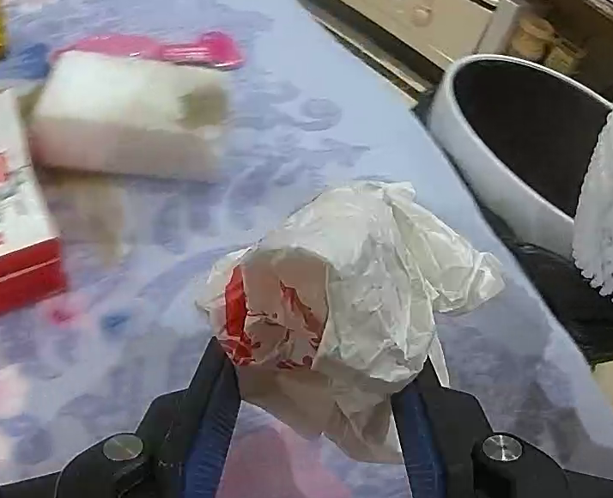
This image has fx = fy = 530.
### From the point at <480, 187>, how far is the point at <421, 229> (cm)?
16.2

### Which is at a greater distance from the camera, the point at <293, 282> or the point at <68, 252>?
point at <68, 252>

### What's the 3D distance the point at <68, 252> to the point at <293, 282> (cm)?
12.4

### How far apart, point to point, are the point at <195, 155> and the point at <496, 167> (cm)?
14.8

